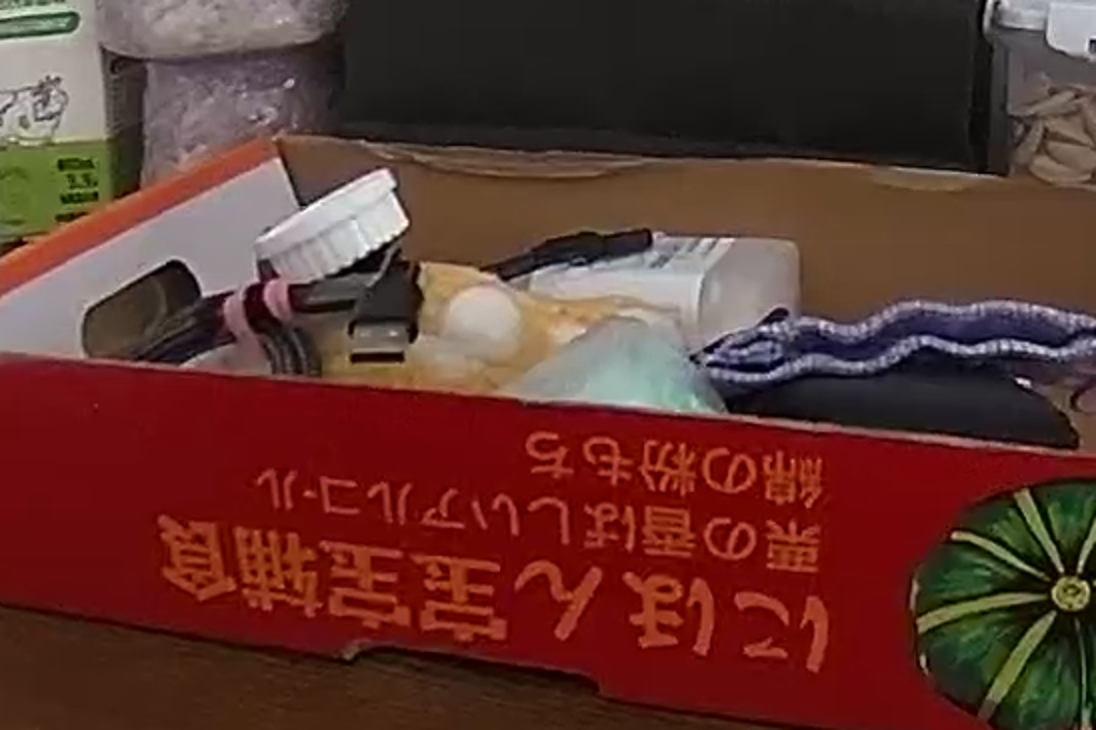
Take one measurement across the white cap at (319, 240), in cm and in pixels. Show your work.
Physical size ≈ 3.9 cm
Endpoints: (262, 271), (398, 199)
Size in the image = sqrt((398 - 262)^2 + (271 - 199)^2) = 154 px
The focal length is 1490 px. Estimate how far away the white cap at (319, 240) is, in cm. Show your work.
Depth = focal length * physical size / size in the image = 1490 * 3.9 / 154 = 37.7 cm
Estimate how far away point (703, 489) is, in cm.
28.6
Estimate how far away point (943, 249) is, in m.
0.481
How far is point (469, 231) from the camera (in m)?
0.514
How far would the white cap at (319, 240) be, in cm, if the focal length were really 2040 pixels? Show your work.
Depth = focal length * physical size / size in the image = 2040 * 3.9 / 154 = 51.7 cm
